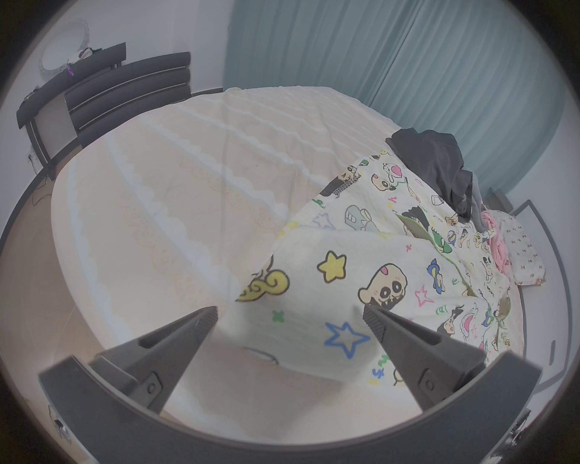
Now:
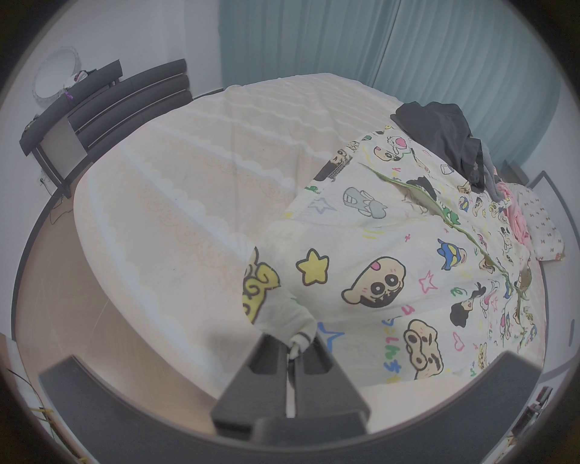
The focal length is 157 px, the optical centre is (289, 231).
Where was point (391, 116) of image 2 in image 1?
[387, 140]
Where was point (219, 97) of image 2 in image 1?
[217, 98]
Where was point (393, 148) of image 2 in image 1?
[388, 176]
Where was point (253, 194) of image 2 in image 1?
[241, 218]
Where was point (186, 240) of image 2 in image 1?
[163, 267]
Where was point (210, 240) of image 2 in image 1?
[190, 270]
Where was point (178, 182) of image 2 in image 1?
[160, 193]
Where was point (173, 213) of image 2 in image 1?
[150, 231]
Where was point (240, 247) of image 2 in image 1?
[223, 283]
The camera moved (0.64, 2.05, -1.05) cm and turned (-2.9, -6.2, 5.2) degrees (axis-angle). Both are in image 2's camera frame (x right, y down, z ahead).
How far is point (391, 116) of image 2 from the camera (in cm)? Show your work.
Same point in image 1: (387, 140)
Lens distortion: too large to triangulate
Depth ≈ 35.1 cm
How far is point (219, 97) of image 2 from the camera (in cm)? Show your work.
Same point in image 1: (217, 98)
Lens distortion: too large to triangulate
Depth ≈ 29.5 cm
